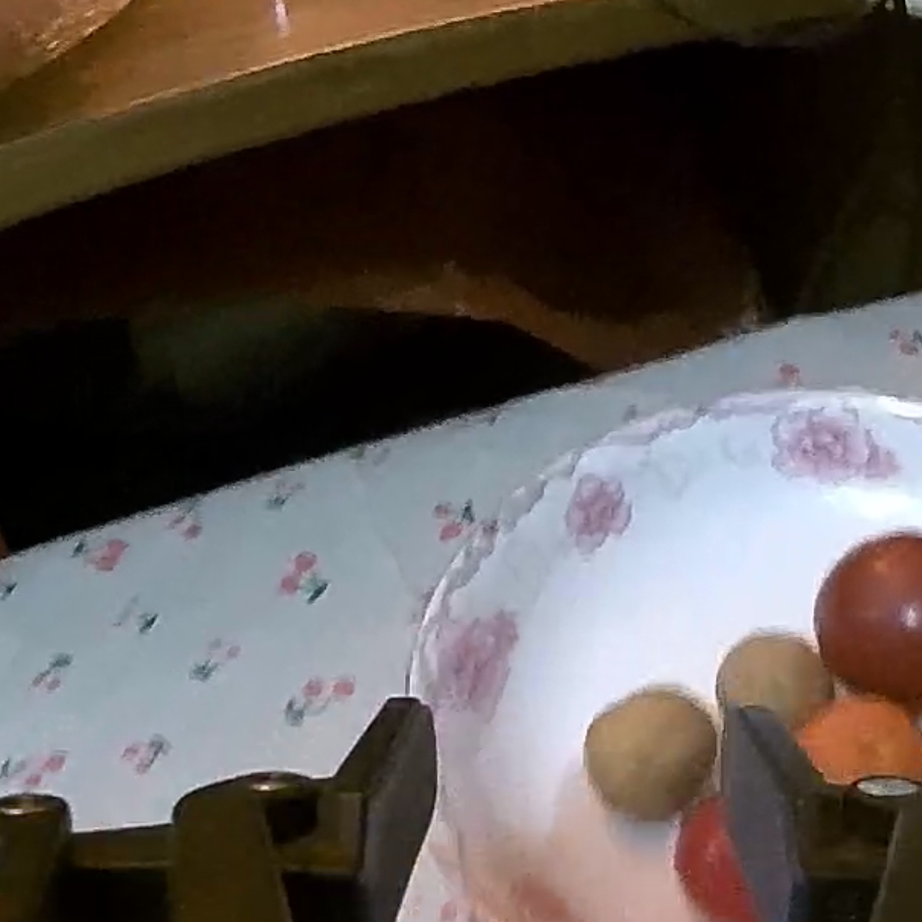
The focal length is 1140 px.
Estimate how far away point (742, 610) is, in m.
0.278
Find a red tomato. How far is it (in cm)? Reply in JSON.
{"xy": [700, 869], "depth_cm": 20.5}
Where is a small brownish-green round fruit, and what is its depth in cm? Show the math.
Location: (648, 744)
Endpoints: (650, 689), (650, 820)
Apparent span = 820 − 689 = 131 px
Real span ≈ 2.8 cm
Distance = focal length × real span ÷ apparent span = 1140 × 2.8 ÷ 131 = 24.4 cm
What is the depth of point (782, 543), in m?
0.290
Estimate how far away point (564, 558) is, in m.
0.279
